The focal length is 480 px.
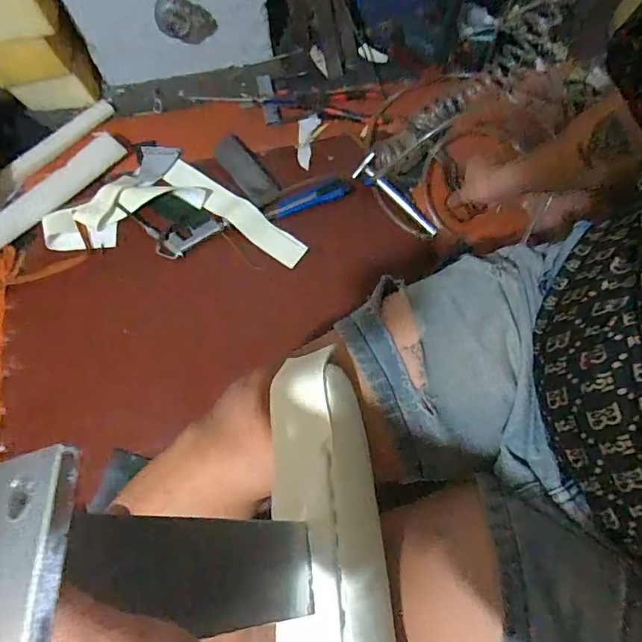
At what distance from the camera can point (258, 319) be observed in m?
0.79

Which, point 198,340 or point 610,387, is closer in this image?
point 610,387

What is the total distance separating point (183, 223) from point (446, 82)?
0.57 metres

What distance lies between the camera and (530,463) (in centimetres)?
42.8

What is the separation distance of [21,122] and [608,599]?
1.08 meters

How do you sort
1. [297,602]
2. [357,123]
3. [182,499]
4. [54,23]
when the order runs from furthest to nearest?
[357,123], [54,23], [182,499], [297,602]

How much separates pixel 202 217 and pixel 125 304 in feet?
0.62

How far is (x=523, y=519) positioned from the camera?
0.41 metres

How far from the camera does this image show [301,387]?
1.321ft

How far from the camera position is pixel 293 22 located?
0.96 metres

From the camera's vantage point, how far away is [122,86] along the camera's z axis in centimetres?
90.5

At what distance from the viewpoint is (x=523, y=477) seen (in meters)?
0.42

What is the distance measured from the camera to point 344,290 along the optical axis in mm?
805

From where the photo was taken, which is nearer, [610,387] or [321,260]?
[610,387]

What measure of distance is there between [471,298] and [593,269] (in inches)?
4.18

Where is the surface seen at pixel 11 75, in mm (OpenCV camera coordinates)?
(-511, -406, 787)

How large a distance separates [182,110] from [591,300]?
81.3 cm

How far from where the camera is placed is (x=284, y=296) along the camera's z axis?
0.79m

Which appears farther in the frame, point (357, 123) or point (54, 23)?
point (357, 123)

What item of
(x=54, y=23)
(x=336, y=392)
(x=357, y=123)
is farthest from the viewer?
(x=357, y=123)

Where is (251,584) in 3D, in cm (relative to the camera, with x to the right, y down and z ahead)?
(-4.3, 16.4, 29.7)

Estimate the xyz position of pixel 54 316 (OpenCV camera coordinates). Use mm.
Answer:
(-426, -7, 764)

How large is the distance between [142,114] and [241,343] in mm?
488
